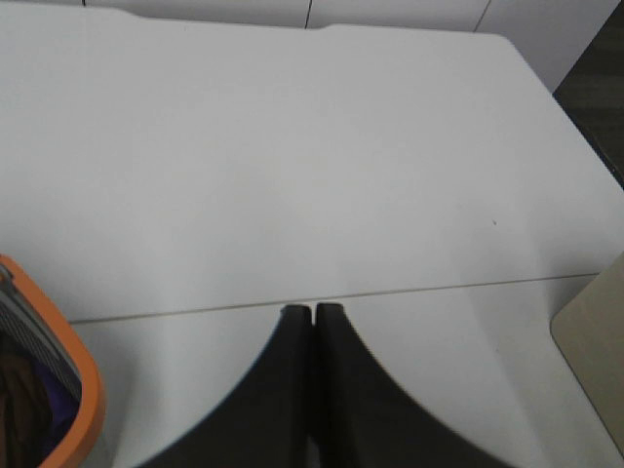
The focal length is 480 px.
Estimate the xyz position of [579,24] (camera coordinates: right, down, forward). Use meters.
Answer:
(0.675, -0.471, 1.217)

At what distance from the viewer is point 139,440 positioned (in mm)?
446

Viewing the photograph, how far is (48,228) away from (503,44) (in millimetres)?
941

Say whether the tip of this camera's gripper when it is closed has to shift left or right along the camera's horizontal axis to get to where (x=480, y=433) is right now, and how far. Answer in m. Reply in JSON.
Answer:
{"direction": "right", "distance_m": 0.179}

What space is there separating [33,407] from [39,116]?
0.42 meters

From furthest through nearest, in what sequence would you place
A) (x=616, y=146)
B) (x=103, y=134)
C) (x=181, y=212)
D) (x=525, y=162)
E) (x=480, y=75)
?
1. (x=616, y=146)
2. (x=480, y=75)
3. (x=525, y=162)
4. (x=103, y=134)
5. (x=181, y=212)

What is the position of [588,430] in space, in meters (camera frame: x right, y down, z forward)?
(0.308, 0.241, 0.536)

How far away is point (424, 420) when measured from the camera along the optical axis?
2.79 inches

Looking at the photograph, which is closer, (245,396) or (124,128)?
(245,396)

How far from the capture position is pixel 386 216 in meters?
0.67

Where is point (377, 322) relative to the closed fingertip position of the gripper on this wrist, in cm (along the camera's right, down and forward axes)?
(8.0, 9.8, 44.8)

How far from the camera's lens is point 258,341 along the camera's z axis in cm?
52.6

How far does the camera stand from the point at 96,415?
0.28 meters

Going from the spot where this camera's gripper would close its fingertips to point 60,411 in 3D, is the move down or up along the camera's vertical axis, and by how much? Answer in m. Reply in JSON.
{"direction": "down", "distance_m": 0.131}

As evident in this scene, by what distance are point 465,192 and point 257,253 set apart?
34.2cm

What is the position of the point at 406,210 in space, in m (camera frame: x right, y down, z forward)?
(0.137, -0.004, 0.688)

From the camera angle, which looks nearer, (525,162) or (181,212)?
(181,212)

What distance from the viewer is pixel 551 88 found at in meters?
1.40

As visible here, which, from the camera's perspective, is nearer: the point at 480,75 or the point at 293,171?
the point at 293,171

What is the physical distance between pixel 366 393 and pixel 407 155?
708 millimetres

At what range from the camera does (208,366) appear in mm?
500

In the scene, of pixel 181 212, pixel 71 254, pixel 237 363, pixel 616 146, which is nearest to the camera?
pixel 237 363

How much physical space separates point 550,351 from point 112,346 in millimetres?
503

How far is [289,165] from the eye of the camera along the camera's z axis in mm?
700

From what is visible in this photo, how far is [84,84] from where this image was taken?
72.1 centimetres

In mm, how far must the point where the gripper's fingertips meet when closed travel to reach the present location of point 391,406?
48

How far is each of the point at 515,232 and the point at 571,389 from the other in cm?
22.5
